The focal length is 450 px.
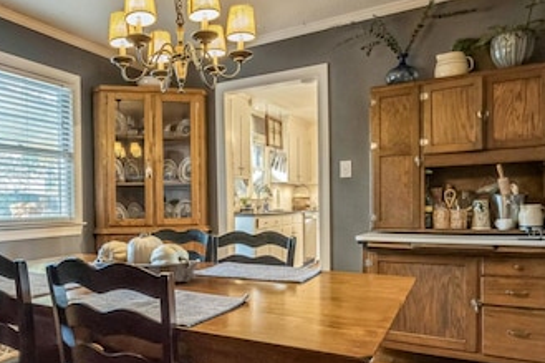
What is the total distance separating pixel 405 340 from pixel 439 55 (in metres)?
1.82

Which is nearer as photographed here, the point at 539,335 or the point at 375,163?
the point at 539,335

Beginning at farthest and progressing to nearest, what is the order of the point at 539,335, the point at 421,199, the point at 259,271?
the point at 421,199, the point at 539,335, the point at 259,271

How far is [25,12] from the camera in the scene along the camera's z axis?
3.01 metres

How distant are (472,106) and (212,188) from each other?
80.3 inches

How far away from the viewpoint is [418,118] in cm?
316

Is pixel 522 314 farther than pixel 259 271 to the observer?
Yes

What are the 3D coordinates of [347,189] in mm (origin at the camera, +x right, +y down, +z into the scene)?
(522, 78, 3581)

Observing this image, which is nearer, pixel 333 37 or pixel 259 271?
pixel 259 271

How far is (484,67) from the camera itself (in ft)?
10.8

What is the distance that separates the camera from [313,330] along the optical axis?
1.14m

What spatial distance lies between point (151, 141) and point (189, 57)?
5.46 ft

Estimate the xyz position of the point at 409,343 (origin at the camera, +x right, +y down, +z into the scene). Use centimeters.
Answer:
(81, 100, 289)

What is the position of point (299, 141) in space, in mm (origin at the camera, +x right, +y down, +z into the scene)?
(326, -571, 7067)

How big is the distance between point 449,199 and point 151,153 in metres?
2.23

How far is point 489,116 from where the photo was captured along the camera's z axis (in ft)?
9.87

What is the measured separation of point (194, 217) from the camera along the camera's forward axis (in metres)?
3.86

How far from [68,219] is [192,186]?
1.08 meters

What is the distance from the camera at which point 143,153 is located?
3.71m

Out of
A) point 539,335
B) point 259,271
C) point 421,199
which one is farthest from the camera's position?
point 421,199

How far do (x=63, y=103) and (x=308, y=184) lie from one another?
4.54 m

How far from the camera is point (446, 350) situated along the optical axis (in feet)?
9.19

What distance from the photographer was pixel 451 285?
2.83 m
